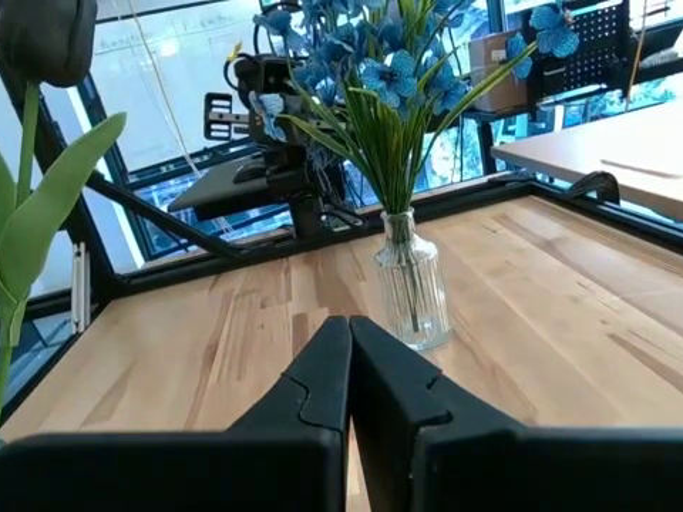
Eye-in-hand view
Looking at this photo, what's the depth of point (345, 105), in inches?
13.7
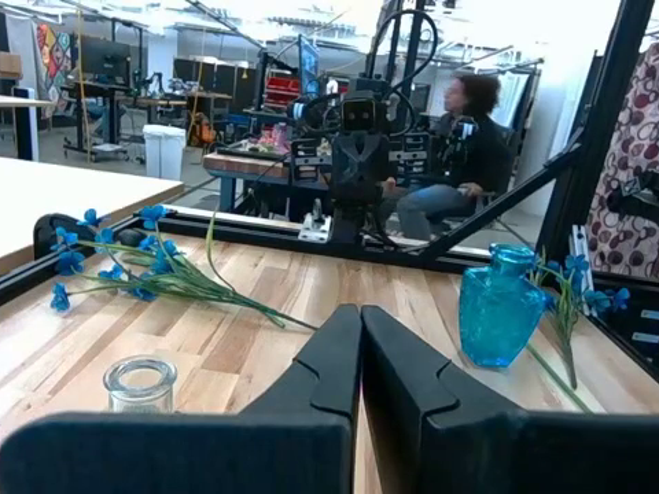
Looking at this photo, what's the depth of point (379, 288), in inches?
25.7
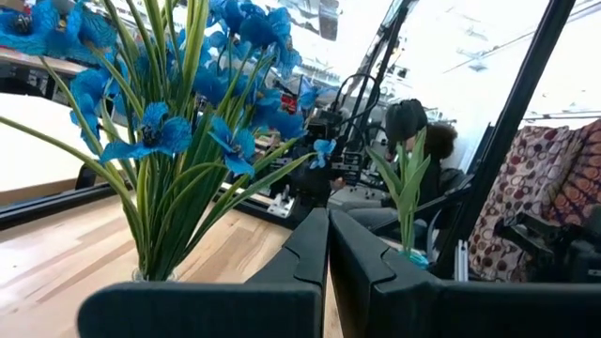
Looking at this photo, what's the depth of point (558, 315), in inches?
1.4
